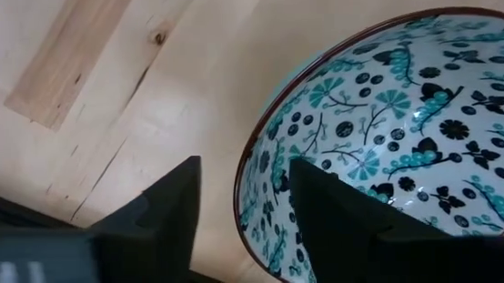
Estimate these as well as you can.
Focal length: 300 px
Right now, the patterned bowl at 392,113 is 8 cm from the gripper tips.
